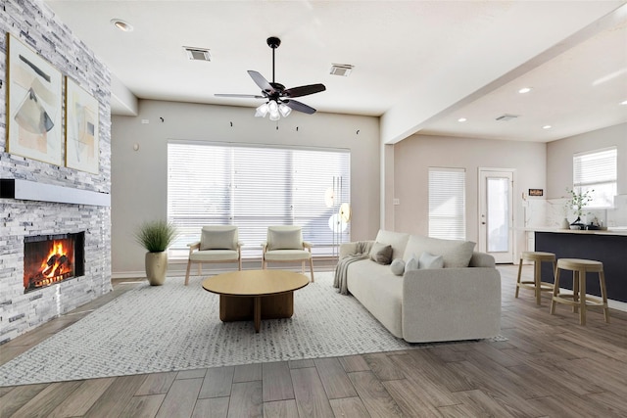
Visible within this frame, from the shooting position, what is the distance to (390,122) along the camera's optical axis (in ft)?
18.0

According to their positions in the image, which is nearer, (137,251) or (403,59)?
(403,59)

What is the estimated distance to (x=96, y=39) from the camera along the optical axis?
341cm

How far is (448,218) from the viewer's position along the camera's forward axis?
6656 mm

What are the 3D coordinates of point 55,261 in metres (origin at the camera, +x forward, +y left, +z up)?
(3.19, 2.70, -0.55)

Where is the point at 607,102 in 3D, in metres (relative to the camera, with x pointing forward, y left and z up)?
(4.58, -4.43, 1.61)

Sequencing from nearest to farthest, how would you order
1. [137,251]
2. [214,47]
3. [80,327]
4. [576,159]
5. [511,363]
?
[511,363] → [80,327] → [214,47] → [137,251] → [576,159]

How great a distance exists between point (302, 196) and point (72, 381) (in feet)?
13.8

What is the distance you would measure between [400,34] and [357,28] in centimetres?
47

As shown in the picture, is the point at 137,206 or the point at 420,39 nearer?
the point at 420,39

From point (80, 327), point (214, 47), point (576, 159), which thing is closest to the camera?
point (80, 327)

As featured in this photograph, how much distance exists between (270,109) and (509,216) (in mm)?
6243

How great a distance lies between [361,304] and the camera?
11.6ft

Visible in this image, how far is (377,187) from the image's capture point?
5992mm

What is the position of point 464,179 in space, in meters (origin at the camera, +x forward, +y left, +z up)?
(6.72, -3.34, 0.65)

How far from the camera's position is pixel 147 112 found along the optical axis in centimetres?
518

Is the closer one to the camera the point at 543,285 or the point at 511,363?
the point at 511,363

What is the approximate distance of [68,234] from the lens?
3.36 m

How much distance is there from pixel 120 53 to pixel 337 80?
276 cm

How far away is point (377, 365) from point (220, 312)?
1.59 meters

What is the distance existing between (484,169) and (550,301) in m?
3.73

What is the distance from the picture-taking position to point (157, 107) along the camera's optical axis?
5219 mm

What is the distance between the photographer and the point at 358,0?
2.70 meters
